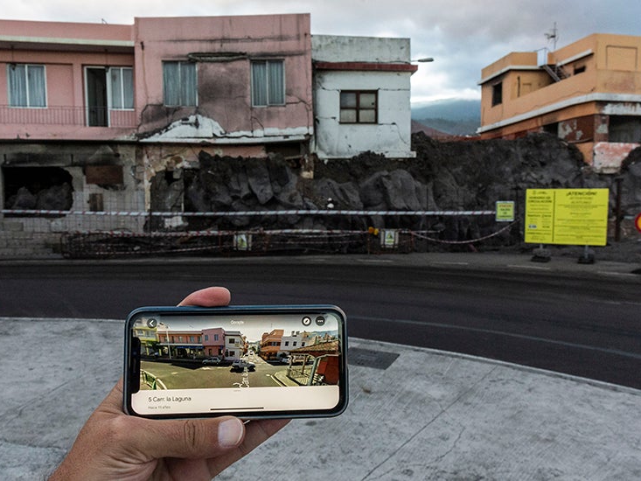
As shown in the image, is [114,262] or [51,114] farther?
[51,114]

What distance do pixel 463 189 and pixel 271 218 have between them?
9.36 meters

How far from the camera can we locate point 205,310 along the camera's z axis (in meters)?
1.71

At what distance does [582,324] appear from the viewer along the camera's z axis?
8010 millimetres

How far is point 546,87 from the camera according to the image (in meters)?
31.0

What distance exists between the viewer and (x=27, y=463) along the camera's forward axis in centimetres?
358

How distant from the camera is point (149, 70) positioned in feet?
71.0

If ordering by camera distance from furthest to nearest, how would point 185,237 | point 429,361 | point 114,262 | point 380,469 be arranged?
point 185,237 > point 114,262 > point 429,361 > point 380,469

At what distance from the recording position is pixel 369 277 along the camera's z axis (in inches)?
494

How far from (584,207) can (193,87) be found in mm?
16153

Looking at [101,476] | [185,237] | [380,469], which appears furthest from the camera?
[185,237]

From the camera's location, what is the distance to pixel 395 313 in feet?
28.3

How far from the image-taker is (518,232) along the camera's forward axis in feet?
68.8

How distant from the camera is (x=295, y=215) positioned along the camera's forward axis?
19427 millimetres

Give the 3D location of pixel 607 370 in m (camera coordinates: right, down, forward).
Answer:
(3.26, 1.48, 5.88)

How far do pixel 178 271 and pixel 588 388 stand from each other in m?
10.6

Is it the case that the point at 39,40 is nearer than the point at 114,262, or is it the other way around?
the point at 114,262

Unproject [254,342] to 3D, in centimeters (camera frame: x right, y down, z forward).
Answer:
(-23, 35, 172)

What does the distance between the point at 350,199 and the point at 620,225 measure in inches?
439

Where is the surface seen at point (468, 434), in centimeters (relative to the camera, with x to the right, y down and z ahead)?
(120, 159, 416)

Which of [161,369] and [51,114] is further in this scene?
[51,114]

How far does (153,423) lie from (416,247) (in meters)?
18.5

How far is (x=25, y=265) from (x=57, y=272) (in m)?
2.41
